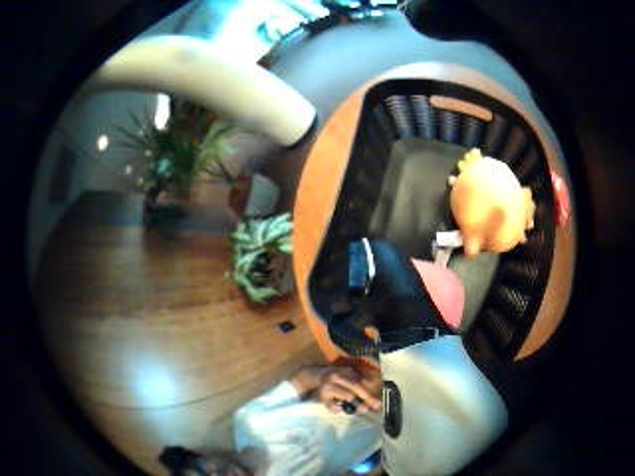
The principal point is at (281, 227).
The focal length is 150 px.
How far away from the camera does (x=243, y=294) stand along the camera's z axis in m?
1.122

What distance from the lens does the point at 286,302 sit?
1187 mm

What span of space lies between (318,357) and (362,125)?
1099mm

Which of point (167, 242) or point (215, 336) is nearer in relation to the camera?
point (215, 336)

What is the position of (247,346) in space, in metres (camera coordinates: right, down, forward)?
(-0.194, 0.662, 0.709)

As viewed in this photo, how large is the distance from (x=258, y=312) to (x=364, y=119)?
1.152 metres

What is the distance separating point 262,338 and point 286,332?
0.564ft

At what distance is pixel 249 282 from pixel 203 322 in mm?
384

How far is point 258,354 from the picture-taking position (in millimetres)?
681

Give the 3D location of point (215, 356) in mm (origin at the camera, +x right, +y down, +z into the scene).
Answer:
(-335, 647, 585)

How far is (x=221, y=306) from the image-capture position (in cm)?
93.2

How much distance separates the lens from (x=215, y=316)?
83.5 centimetres

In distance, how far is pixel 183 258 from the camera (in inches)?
50.05

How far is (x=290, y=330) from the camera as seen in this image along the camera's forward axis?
0.909 meters

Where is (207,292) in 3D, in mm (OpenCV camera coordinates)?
(-545, 476, 1004)

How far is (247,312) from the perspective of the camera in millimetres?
963

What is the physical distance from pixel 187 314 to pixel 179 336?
16.7 centimetres

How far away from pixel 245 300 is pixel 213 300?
23.4 centimetres

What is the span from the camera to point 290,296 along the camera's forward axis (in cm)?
127.2
